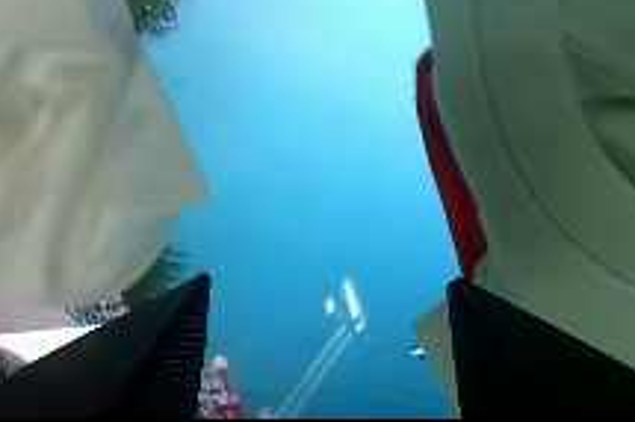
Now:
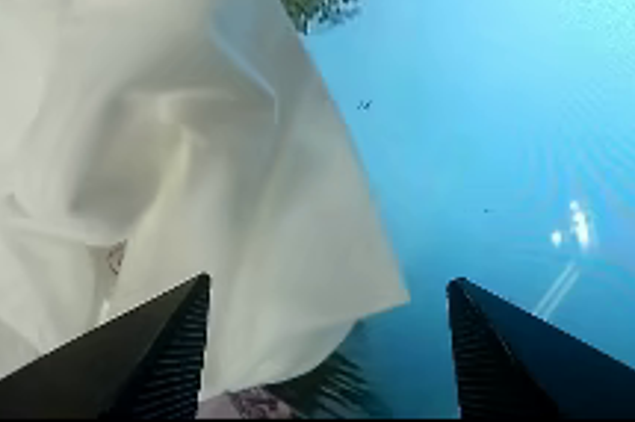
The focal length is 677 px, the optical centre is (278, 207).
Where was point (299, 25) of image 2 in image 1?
[133, 38]
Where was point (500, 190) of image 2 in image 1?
[266, 139]
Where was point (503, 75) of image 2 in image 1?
[264, 65]
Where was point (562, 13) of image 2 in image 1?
[294, 28]
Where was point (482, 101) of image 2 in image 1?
[253, 82]
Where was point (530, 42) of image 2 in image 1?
[278, 45]
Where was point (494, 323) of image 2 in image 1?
on the gripper
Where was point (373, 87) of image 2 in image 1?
[184, 77]
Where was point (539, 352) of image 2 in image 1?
on the gripper
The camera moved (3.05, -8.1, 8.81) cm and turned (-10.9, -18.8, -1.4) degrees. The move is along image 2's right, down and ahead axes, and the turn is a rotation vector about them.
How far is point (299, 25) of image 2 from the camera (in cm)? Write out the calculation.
Same point in image 1: (133, 38)
Lens distortion: small
Corrected for the turn = (133, 38) rotated by (10.9, 18.8, 1.4) degrees = (362, -106)
Parallax in y = -106 - 25 = -131 px
Pixels from centre = -106 - 207 = -313 px
Depth = (focal length · move down - pixels from centre · move ahead) / parallax = (677 · (-8.1) - (-313) · 8.81) / (-131) = (-5483.7 - (-2757.53)) / (-131) = -2726.17 / (-131) = 20.8 cm
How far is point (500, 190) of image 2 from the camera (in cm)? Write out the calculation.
Same point in image 1: (266, 139)
Lens distortion: small
Corrected for the turn = (266, 139) rotated by (10.9, 18.8, 1.4) degrees = (504, -1)
Parallax in y = -1 - 190 = -191 px
Pixels from centre = -1 - 207 = -208 px
Depth = (focal length · move down - pixels from centre · move ahead) / parallax = (677 · (-8.1) - (-208) · 8.81) / (-191) = (-5483.7 - (-1832.48)) / (-191) = -3651.22 / (-191) = 19.1 cm
